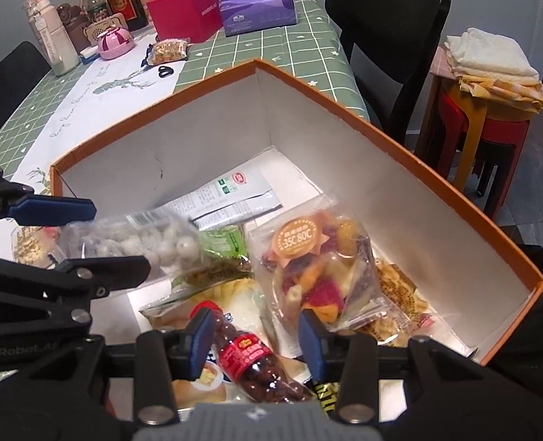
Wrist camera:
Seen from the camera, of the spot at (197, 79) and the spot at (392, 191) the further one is the spot at (197, 79).
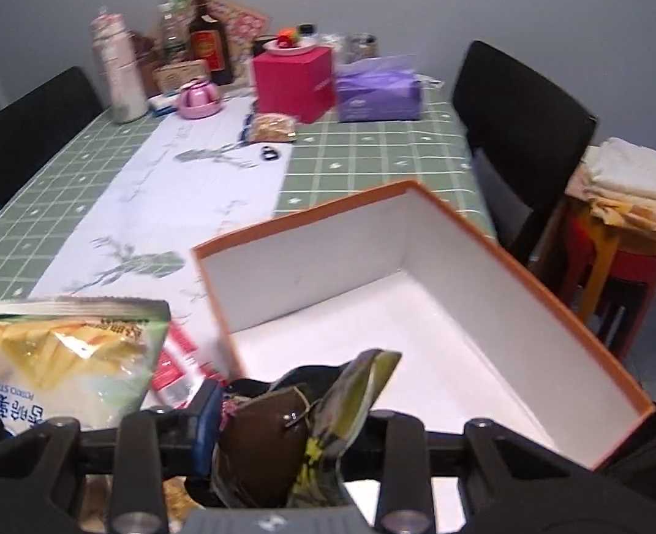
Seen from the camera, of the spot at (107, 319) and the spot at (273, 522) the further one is the spot at (107, 319).
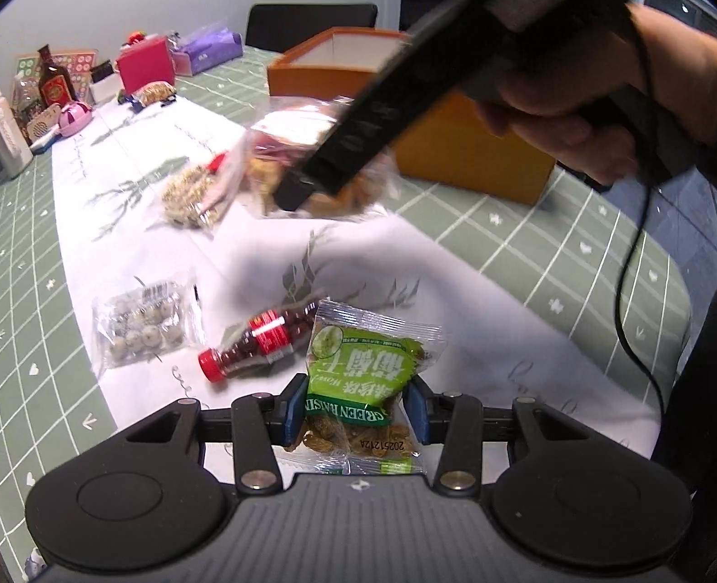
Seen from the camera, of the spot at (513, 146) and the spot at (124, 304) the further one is the spot at (513, 146).
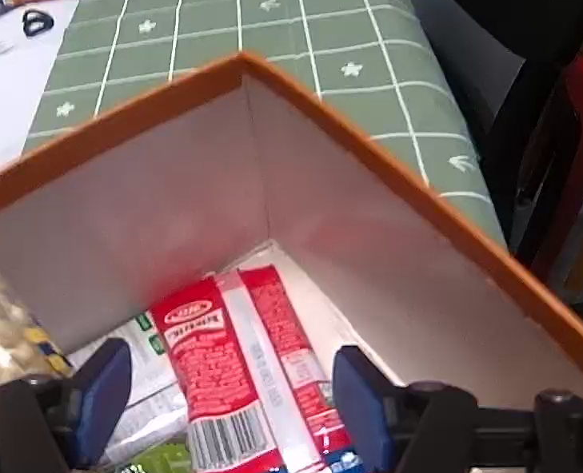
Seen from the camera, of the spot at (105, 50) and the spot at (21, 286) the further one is the spot at (105, 50).
